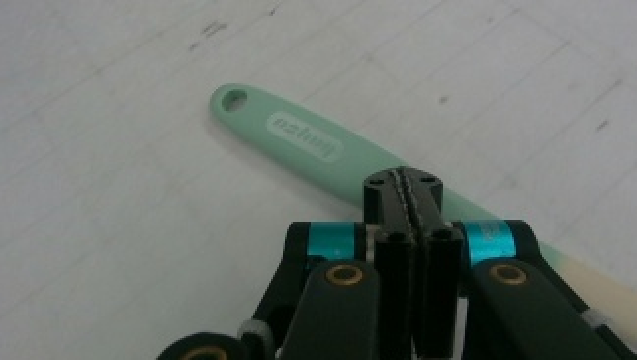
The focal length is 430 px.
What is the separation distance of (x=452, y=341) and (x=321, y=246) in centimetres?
3.0

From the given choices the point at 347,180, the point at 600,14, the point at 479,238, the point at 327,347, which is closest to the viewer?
the point at 327,347

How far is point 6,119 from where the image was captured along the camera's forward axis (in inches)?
5.68

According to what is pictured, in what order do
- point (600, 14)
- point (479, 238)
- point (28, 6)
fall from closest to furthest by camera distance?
point (479, 238)
point (600, 14)
point (28, 6)

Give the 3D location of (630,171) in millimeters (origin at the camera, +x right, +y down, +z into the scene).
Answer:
(80, -2, 104)

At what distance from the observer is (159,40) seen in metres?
0.150

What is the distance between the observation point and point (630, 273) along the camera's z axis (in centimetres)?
9.2

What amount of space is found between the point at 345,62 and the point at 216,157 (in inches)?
1.91

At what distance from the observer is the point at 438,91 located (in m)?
0.124

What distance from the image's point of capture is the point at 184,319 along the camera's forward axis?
10.7cm

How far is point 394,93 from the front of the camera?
126 mm

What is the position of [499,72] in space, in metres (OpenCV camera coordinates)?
(0.053, -0.032, 0.123)

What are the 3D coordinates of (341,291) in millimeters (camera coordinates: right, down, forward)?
(3, 17, 63)

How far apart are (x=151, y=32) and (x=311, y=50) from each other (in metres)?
0.057

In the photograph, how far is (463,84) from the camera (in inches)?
4.86

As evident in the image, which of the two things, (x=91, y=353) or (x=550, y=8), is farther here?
(x=550, y=8)

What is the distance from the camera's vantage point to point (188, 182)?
0.404ft

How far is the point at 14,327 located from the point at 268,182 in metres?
0.074

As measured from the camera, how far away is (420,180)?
0.090 m

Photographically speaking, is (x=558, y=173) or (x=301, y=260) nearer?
(x=301, y=260)

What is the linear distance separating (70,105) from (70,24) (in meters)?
0.038

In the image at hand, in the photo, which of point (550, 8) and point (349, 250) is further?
point (550, 8)
